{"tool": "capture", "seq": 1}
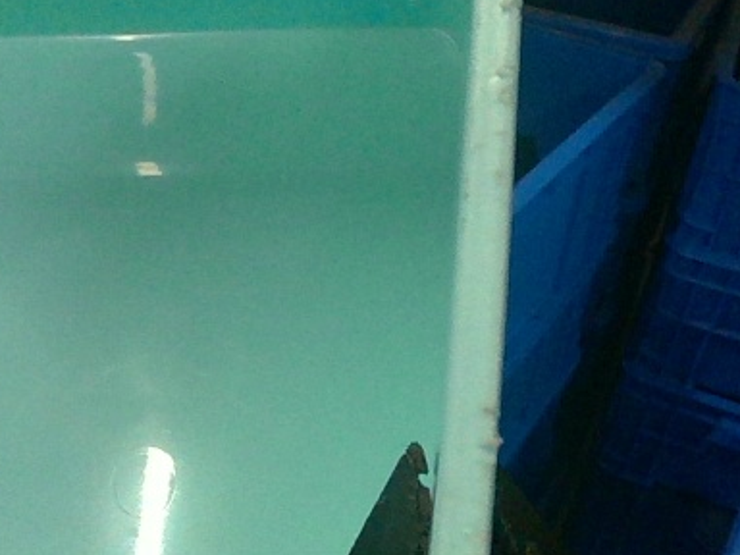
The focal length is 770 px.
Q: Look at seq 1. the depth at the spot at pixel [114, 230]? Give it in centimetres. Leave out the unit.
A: 18.0
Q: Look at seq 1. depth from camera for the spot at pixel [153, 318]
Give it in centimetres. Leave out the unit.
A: 17.1
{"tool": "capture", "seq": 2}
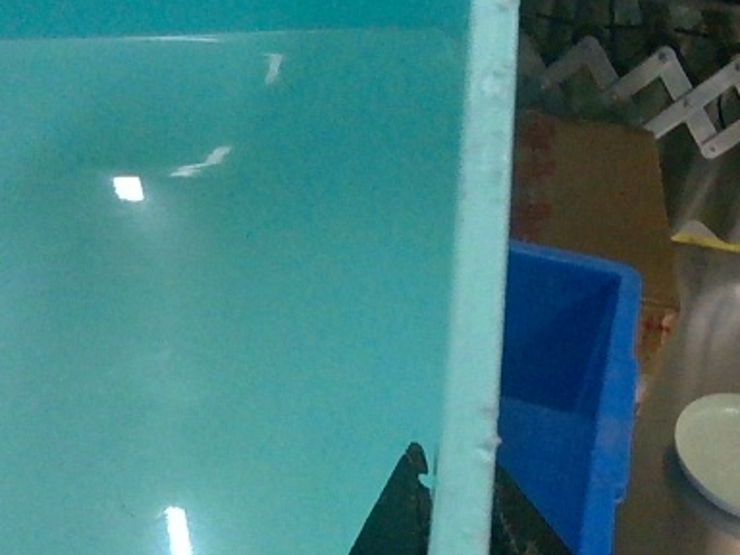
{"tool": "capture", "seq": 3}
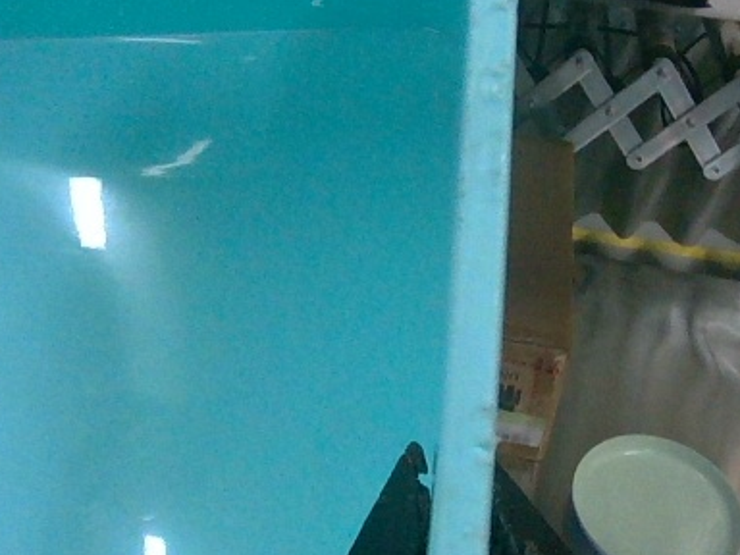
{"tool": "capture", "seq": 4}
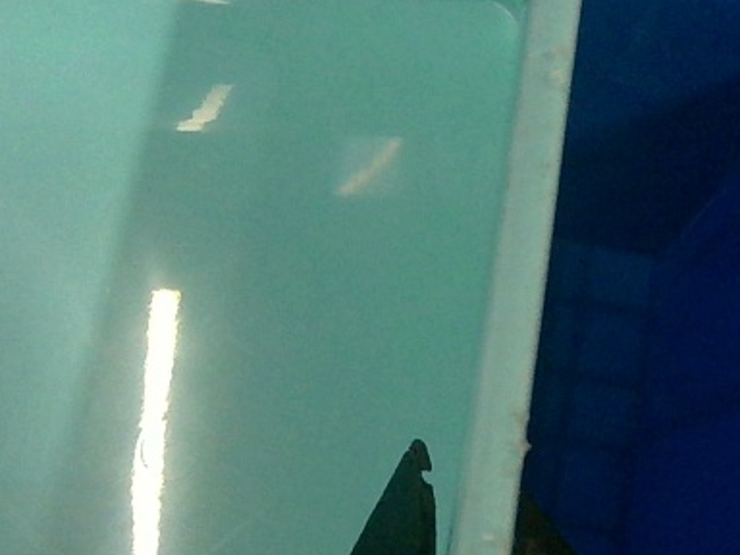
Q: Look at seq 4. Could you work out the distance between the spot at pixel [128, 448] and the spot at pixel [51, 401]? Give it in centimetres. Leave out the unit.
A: 2.0
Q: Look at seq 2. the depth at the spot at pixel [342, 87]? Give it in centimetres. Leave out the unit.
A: 17.2
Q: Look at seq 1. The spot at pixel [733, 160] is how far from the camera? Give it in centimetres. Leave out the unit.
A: 65.9
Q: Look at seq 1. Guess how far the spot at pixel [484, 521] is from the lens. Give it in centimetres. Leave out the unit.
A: 7.0
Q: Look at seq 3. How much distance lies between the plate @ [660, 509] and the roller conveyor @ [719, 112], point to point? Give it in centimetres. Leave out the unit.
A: 58.2
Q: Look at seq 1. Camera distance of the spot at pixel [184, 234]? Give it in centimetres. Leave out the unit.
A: 17.8
